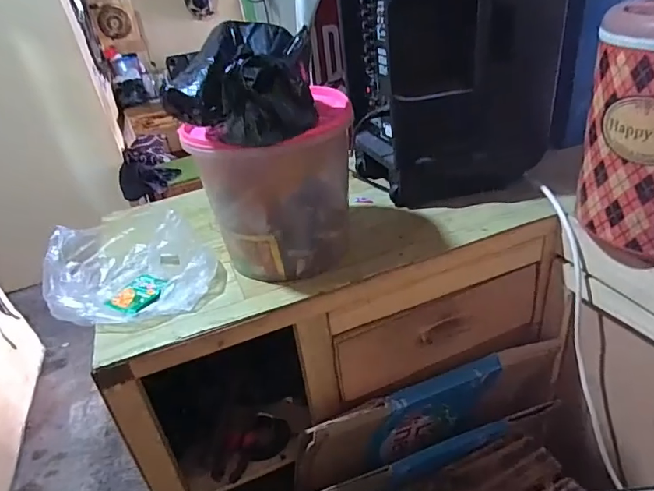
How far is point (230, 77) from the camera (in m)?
0.540
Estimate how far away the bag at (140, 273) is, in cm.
75.6
